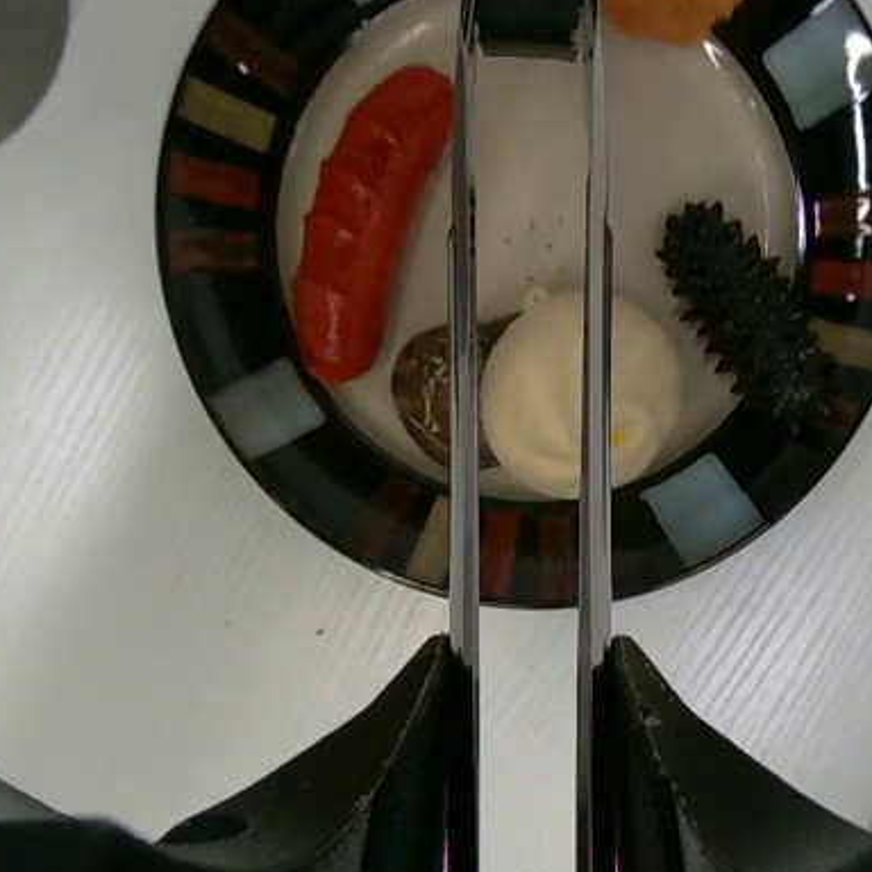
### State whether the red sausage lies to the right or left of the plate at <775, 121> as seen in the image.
left

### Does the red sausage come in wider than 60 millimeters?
no

